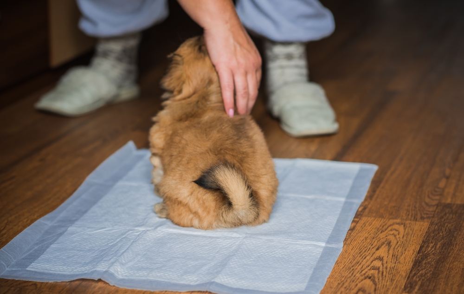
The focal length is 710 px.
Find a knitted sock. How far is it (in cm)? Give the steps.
Pixel: (117, 58)
Endpoints: (111, 81), (125, 35)
Size in pixels = √((125 - 111)² + (81 - 35)²) = 48 px
Real size ≈ 10.1 cm
Depth = focal length × real size / size in pixels = 710 × 10.1 / 48 = 149.4 cm
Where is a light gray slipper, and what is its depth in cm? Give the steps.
Pixel: (84, 93)
Endpoints: (35, 103), (137, 86)
Size in pixels = √((137 - 35)² + (103 - 86)²) = 103 px
Real size ≈ 21.4 cm
Depth = focal length × real size / size in pixels = 710 × 21.4 / 103 = 147.5 cm
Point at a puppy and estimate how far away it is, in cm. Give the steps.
Pixel: (207, 151)
Endpoints: (177, 50), (229, 226)
Size in pixels = √((229 - 177)² + (226 - 50)²) = 184 px
Real size ≈ 26.2 cm
Depth = focal length × real size / size in pixels = 710 × 26.2 / 184 = 101.1 cm
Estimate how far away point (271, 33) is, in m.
1.349
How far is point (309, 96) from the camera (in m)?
1.349
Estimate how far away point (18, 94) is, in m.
1.569
